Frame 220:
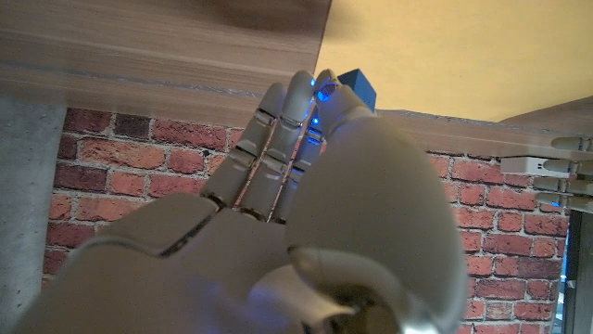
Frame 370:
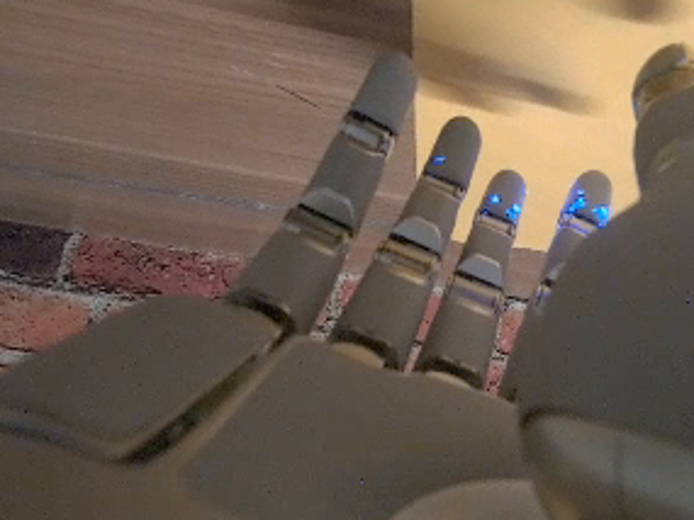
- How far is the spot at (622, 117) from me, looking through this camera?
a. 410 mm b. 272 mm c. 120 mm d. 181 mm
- d.
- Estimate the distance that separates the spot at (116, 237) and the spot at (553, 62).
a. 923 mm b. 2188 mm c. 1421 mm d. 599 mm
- d.
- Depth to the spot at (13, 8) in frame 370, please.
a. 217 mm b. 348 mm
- a.
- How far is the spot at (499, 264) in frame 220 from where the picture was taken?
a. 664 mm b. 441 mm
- a.
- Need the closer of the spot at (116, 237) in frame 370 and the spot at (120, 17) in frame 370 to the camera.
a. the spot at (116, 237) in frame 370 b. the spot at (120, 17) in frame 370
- b.
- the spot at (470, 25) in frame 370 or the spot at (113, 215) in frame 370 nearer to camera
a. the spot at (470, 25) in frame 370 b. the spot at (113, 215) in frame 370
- a.
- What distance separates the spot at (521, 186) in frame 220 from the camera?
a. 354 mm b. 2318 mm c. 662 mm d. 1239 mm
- c.
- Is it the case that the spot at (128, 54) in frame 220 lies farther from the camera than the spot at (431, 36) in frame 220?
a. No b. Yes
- b.
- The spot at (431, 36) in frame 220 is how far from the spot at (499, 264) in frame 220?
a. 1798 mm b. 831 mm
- b.
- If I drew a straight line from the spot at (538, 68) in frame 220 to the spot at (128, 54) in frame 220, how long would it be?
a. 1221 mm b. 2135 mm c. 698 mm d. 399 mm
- d.
